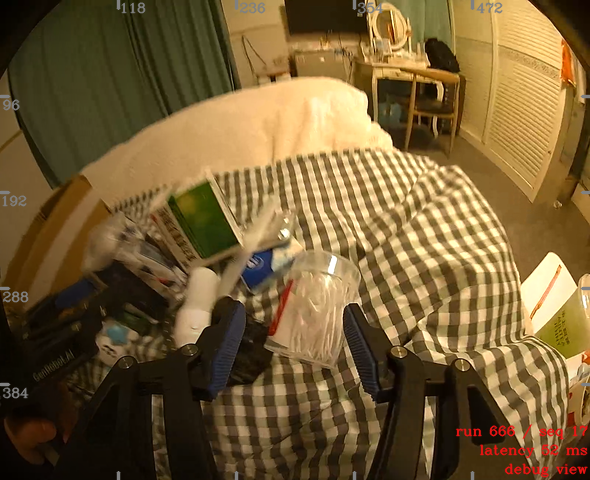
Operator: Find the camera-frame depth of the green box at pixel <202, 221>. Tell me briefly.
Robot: Estimated at 21.2 centimeters.
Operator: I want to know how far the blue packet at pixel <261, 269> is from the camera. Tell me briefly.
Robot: 23.0 centimeters, roughly.
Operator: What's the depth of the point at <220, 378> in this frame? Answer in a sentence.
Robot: It's 7.0 centimeters away.
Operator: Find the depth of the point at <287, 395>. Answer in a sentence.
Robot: It's about 15.5 centimeters away.
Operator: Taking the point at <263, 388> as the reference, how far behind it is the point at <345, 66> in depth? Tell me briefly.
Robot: Around 124.0 centimeters deeper.
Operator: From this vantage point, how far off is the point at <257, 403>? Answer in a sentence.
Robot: It's about 15.0 centimeters away.
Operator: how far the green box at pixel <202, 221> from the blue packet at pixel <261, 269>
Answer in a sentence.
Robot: I get 7.7 centimeters.
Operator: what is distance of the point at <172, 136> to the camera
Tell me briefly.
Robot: Close to 42.8 centimeters.
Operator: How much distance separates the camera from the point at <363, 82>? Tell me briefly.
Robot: Estimated at 153.2 centimeters.
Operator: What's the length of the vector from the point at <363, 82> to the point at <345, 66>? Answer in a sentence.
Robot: I get 23.1 centimeters.
